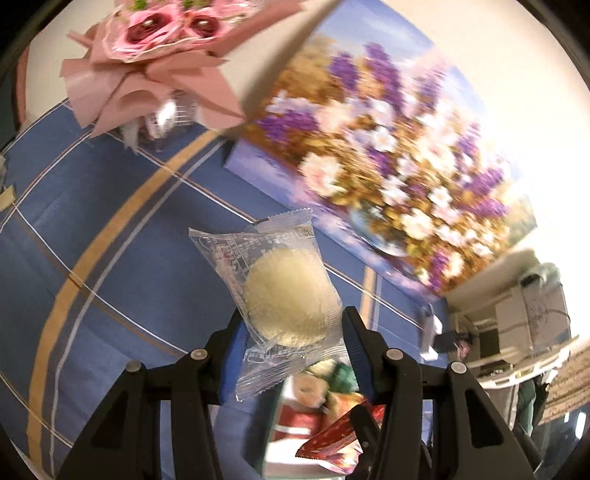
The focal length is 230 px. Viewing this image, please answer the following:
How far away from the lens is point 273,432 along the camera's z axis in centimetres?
22.5

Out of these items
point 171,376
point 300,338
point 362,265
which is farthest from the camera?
point 362,265

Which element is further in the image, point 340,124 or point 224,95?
point 340,124

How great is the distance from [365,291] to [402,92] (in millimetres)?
370

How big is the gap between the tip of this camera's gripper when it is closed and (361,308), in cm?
31.9

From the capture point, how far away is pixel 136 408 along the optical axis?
0.044m

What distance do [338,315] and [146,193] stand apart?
1.061 ft

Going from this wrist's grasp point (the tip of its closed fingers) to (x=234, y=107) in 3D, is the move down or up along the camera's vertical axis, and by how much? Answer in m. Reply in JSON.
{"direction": "up", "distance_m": 0.217}

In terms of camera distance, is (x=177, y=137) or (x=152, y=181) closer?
(x=152, y=181)

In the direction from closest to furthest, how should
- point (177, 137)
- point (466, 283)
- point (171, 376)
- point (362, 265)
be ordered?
point (171, 376), point (177, 137), point (362, 265), point (466, 283)

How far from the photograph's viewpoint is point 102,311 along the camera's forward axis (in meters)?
0.192

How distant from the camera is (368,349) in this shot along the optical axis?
7.8cm

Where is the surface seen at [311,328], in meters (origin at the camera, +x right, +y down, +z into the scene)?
(0.009, 0.037, 0.109)

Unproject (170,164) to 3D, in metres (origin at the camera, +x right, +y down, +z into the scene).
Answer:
(-0.210, -0.151, 0.324)

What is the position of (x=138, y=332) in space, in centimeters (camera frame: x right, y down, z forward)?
(-18.4, 9.4, 21.0)

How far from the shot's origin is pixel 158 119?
210 mm

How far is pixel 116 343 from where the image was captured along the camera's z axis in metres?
0.188

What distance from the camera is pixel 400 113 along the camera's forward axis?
26.3cm

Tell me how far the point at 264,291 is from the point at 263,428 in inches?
9.75

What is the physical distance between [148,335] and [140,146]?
31.6 centimetres

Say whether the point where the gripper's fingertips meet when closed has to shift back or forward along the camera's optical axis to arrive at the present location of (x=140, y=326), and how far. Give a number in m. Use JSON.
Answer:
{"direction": "forward", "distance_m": 0.084}

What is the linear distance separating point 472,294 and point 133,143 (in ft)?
3.191

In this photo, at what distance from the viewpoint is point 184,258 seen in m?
0.281

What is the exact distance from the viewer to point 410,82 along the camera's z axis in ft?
0.739

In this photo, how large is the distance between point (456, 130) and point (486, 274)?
1.708 ft

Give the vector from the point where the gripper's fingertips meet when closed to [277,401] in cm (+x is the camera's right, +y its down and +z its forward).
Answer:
(-2.2, 15.5, 11.5)

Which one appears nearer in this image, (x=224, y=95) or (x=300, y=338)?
(x=300, y=338)
